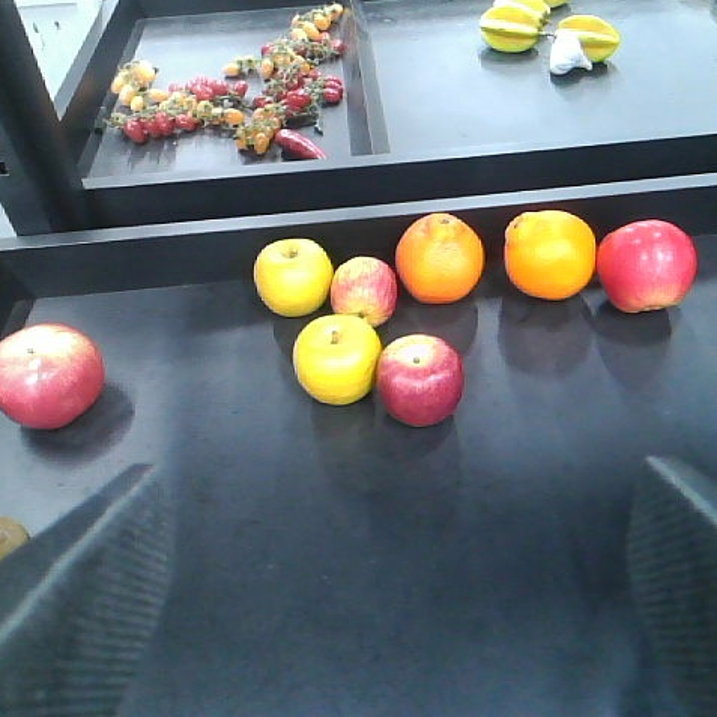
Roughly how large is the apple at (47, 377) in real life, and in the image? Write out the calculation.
True size ≈ 9.0 cm
Edges: (7, 337), (83, 412)
Apparent size = √((83 - 7)² + (412 - 337)²) = 107 px
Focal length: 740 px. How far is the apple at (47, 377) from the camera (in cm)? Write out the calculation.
Depth = focal length × true size / apparent size = 740 × 9.0 / 107 = 62.2 cm
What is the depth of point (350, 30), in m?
1.27
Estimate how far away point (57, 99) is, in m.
1.01
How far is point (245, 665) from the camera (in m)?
0.51
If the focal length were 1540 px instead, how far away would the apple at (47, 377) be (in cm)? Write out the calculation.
Depth = focal length × true size / apparent size = 1540 × 9.0 / 107 = 129.5 cm
